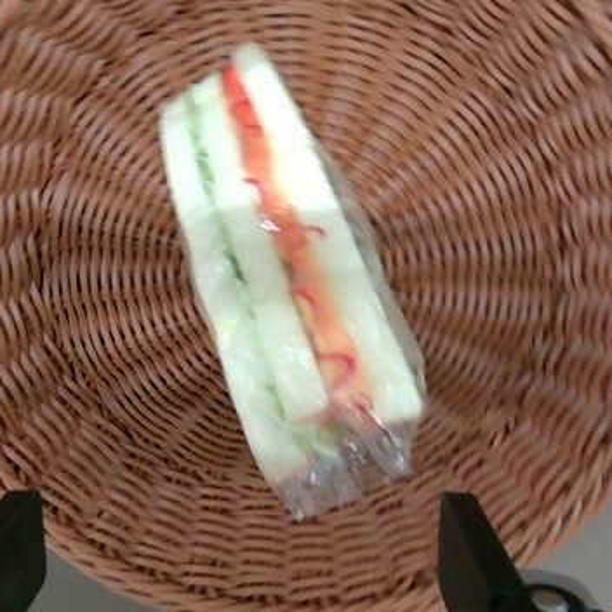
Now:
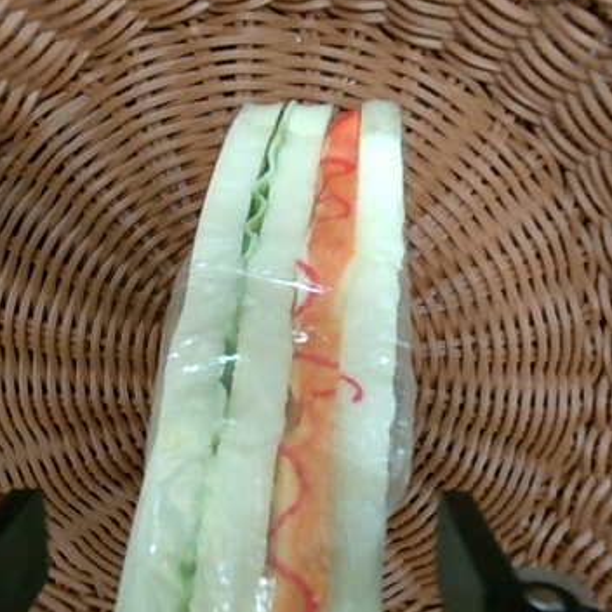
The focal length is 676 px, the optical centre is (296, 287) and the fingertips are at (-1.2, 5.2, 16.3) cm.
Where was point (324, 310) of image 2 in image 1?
[274, 196]
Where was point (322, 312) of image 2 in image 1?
[273, 198]
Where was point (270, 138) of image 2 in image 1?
[187, 118]
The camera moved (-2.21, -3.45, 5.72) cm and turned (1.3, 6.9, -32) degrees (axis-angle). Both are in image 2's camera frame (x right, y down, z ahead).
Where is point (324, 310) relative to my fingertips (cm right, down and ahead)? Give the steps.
Match in image 1: (274, 196)
Lens distortion: small
With the camera's turn undone = (274, 196) rotated by (-1.3, -6.9, 32) degrees = (244, 190)
Shift in y = 190 − 310 = -120 px
Pixels from centre = 190 − 287 = -97 px
Depth = (focal length × move down − pixels from centre × move ahead) ÷ shift = (676 × (-3.45) − (-97) × 5.72) ÷ (-120) = (-2332.2 − (-554.84)) ÷ (-120) = -1777.36 ÷ (-120) = 14.8 cm
Right of the camera = (x − centre x) × depth ÷ focal length = (324 − 296) × 14.8 ÷ 676 = 0.6 cm
Down from the camera = (y − centre y) × depth ÷ focal length = (310 − 287) × 14.8 ÷ 676 = 0.5 cm
Offset = (right, down, depth) − fingertips = (0.6, 0.5, 14.8) − (-1.2, 5.2, 16.3) = (1.8, -4.7, -1.5) cm
Would the fingertips close on that exact spot? no
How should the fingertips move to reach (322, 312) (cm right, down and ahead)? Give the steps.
Match in image 1: (273, 198)
Lens distortion: small
With the camera's turn undone = (273, 198) rotated by (-1.3, -6.9, 32) degrees = (242, 191)
Shift in y = 191 − 312 = -121 px
Pixels from centre = 191 − 287 = -96 px
Depth = (focal length × move down − pixels from centre × move ahead) ÷ shift = (676 × (-3.45) − (-96) × 5.72) ÷ (-121) = (-2332.2 − (-549.12)) ÷ (-121) = -1783.08 ÷ (-121) = 14.7 cm
Right of the camera = (x − centre x) × depth ÷ focal length = (322 − 296) × 14.7 ÷ 676 = 0.6 cm
Down from the camera = (y − centre y) × depth ÷ focal length = (312 − 287) × 14.7 ÷ 676 = 0.5 cm
Offset = (right, down, depth) − fingertips = (0.6, 0.5, 14.7) − (-1.2, 5.2, 16.3) = (1.8, -4.7, -1.6) cm
Would the fingertips close on that exact spot? no
